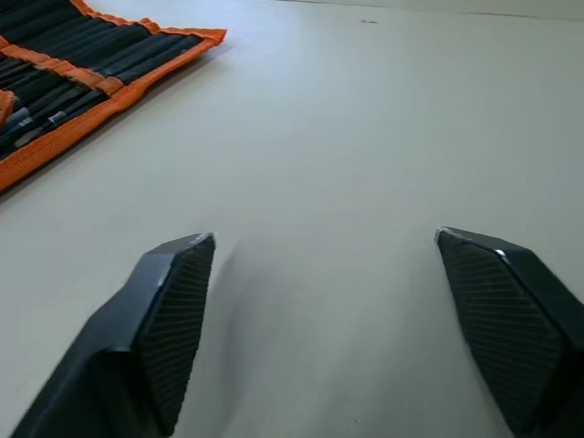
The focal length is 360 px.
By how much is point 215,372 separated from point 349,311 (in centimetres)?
3.8

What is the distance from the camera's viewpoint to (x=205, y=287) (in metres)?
0.10

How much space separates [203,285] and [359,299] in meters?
0.04

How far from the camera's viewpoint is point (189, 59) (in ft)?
0.65

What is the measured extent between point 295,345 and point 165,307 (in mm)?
39

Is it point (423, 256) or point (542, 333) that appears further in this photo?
point (423, 256)

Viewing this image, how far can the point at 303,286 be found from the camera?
0.10m

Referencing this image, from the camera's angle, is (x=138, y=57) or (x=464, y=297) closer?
(x=464, y=297)

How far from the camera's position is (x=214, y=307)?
0.10 metres

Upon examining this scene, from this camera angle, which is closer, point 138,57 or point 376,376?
point 376,376

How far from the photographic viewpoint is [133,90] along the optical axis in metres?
0.18

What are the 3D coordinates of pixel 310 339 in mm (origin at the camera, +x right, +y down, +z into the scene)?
(5, 32, 93)

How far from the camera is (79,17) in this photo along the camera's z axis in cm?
25.8

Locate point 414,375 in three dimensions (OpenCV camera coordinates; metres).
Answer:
(0.029, 0.038, 0.084)

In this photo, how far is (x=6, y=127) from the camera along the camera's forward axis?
17.2 centimetres

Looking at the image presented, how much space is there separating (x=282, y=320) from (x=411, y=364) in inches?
1.35

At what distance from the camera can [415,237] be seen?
0.11 meters

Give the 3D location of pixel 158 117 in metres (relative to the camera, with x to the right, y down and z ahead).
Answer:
(-0.067, -0.049, 0.176)

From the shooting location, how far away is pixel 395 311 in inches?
3.71

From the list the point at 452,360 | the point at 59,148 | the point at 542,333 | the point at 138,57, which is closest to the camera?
the point at 542,333

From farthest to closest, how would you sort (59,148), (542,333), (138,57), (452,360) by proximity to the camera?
(138,57), (59,148), (452,360), (542,333)
